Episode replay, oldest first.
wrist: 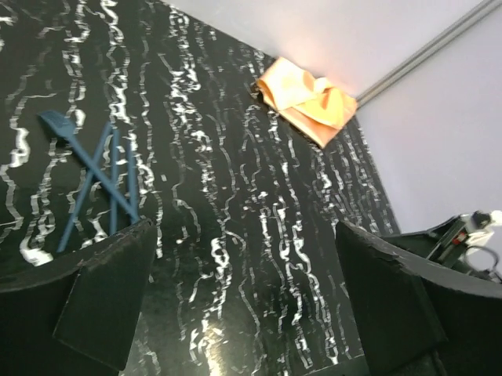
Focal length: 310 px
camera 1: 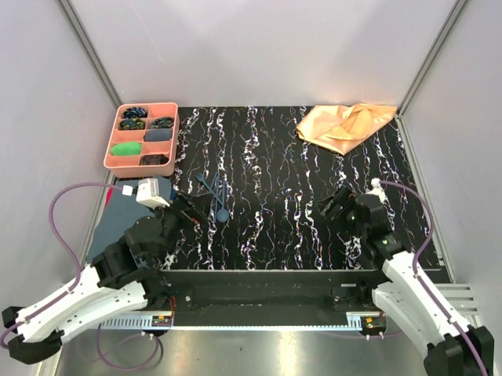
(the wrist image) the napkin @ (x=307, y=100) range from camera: 75.7 cm
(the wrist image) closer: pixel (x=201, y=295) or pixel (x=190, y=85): Pixel (x=201, y=295)
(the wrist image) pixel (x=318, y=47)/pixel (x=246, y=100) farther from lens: Pixel (x=318, y=47)
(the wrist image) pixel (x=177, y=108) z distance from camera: 51.0 cm
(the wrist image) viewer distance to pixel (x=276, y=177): 58.7 cm
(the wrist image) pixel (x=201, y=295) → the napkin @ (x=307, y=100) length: 55.1 cm
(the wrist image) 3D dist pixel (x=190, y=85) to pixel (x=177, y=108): 7.2 cm
